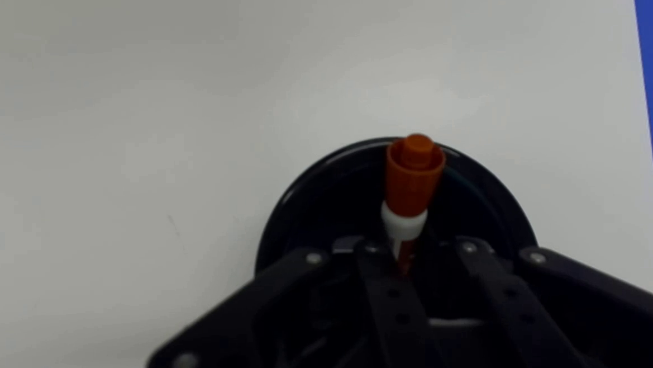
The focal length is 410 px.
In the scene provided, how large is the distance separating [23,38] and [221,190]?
0.457ft

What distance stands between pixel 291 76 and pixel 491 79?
0.388ft

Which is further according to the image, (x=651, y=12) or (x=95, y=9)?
(x=651, y=12)

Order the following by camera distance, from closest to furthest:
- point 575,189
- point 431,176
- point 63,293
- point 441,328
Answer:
point 441,328 → point 431,176 → point 63,293 → point 575,189

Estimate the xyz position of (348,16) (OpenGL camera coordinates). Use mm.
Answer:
(13, 98, -240)

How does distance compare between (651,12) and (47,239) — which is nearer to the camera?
(47,239)

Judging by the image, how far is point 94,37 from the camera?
0.230 metres

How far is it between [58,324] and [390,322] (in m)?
0.215

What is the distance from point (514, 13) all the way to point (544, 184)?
0.339 feet

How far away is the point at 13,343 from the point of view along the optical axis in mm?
220

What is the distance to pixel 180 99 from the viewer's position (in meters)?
0.232

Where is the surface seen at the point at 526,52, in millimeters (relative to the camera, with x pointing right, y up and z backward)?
(119, 78, -247)

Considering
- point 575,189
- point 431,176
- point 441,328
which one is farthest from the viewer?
point 575,189

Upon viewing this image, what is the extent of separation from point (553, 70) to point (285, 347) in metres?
0.231

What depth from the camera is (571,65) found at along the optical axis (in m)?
0.248

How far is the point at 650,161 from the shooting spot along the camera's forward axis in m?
0.250

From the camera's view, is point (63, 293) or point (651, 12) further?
point (651, 12)

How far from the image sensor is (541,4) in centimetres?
24.8

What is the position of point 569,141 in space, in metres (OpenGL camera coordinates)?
(0.144, 0.025, -0.247)

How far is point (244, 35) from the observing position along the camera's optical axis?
23.6cm

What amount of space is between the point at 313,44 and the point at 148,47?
0.094 m

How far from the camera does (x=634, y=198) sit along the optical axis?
0.248 metres

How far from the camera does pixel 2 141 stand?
22.5 cm
